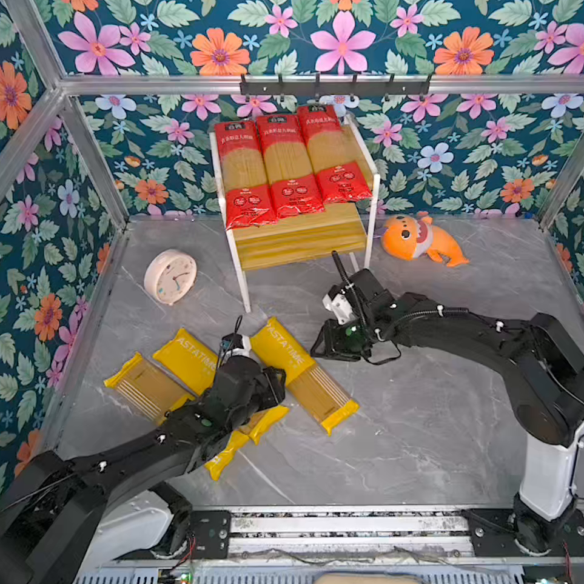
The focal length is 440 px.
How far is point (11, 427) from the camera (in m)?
0.84
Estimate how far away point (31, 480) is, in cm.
44.5
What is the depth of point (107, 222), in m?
1.24
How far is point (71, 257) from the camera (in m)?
1.06
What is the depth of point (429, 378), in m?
0.94
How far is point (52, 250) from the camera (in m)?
0.98
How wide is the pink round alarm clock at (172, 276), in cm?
13.8
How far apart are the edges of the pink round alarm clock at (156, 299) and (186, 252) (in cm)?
12.7
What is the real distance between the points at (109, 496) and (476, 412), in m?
0.69
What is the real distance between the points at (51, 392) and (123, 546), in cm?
51.8
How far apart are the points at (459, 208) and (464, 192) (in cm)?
5.8
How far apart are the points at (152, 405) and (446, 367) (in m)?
0.61
